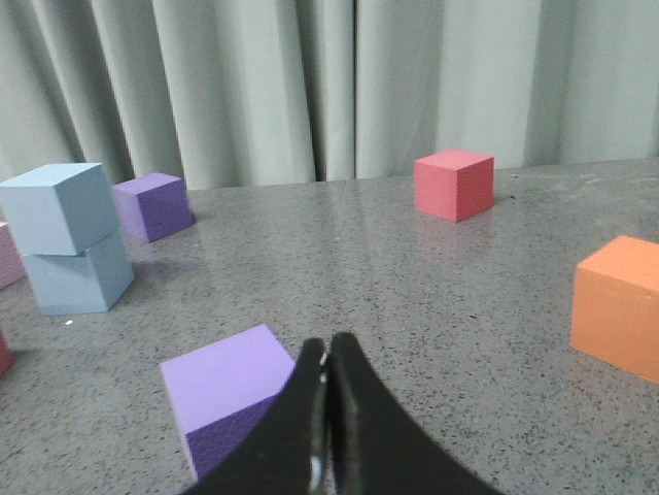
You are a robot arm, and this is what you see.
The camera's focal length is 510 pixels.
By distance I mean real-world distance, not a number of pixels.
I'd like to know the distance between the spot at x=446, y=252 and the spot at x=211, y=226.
~28.3 cm.

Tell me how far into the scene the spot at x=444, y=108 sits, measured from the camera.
~70.9 cm.

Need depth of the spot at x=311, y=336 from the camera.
~38.4 cm.

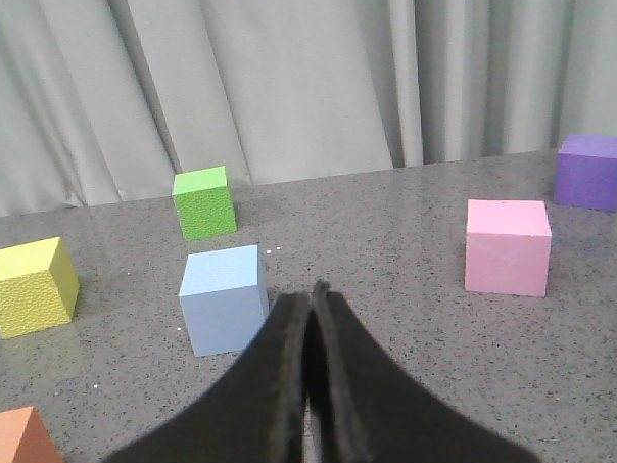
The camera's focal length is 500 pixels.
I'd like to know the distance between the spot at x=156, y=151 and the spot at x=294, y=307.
~60.4 cm.

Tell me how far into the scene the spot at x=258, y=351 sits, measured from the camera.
~8.9 cm.

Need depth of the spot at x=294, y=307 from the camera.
~11.0 cm.

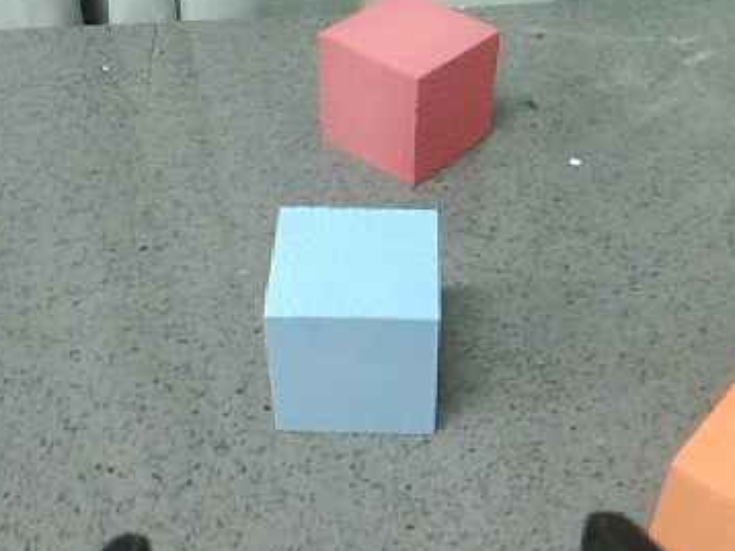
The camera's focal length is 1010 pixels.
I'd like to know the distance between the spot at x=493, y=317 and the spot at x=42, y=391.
~18.5 cm.

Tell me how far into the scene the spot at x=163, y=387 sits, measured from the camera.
~39.4 cm.

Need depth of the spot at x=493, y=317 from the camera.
~42.4 cm.

